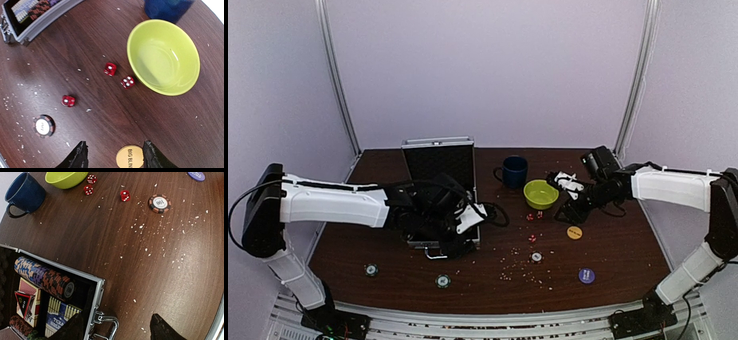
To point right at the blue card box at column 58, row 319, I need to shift 98 mm left and 74 mm down.
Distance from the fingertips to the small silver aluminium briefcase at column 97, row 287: 69 mm.
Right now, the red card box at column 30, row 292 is 194 mm from the gripper tips.
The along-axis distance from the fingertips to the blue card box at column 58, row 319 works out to 46 mm.
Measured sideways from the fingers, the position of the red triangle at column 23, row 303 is 185 mm left.
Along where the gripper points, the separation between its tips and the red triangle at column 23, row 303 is 58 mm.
